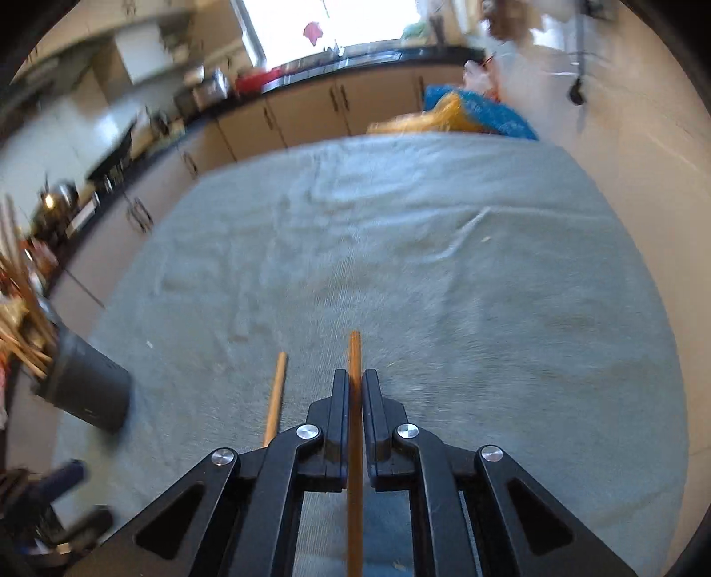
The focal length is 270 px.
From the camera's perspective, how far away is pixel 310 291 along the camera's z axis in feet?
0.71

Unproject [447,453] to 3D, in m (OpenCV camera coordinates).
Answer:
(0.028, 0.043, 0.068)

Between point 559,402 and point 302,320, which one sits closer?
point 559,402

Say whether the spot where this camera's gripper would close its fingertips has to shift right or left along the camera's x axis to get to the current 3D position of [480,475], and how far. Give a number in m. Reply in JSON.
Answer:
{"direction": "right", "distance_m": 0.035}

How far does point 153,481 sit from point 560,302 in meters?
0.35

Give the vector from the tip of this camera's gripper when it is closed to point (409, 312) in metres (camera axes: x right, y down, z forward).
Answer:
(0.040, -0.033, 0.058)

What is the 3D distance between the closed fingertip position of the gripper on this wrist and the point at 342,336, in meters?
0.06

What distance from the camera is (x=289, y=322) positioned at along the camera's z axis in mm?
205

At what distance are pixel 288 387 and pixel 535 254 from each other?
0.724 ft

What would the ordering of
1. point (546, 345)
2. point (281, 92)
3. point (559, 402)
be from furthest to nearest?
1. point (281, 92)
2. point (546, 345)
3. point (559, 402)

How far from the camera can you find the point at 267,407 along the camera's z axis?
0.17 meters

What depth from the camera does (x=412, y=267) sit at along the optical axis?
208mm

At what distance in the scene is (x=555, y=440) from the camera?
11.2cm

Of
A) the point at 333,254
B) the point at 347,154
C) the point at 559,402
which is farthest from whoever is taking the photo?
the point at 347,154

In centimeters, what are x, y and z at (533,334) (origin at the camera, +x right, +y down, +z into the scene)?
(12.3, 1.9, 15.4)

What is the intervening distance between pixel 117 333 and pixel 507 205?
1.578ft

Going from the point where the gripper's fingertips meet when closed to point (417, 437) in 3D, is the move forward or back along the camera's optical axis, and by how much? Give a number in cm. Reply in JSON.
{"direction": "back", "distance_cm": 5.4}

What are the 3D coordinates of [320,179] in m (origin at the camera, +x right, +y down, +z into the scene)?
(-0.039, -0.163, 0.323)

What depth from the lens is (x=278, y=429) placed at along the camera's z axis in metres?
0.16

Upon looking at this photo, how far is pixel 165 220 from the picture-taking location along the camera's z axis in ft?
1.32

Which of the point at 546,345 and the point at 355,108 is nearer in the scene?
the point at 546,345

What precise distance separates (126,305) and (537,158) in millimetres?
607

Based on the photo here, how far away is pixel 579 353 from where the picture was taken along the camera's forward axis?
0.446ft

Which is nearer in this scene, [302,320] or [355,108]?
[302,320]

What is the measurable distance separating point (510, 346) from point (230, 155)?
5.660 feet

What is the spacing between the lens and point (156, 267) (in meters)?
0.31

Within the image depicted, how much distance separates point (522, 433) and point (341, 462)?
0.12 m
